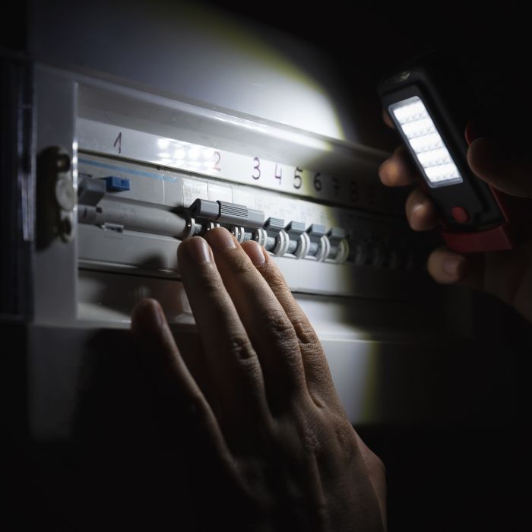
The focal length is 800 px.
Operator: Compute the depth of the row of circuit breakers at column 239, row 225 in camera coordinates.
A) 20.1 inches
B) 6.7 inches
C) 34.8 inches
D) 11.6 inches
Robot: A
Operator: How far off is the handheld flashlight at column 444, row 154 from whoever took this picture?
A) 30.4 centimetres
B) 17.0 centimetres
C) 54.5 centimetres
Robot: C
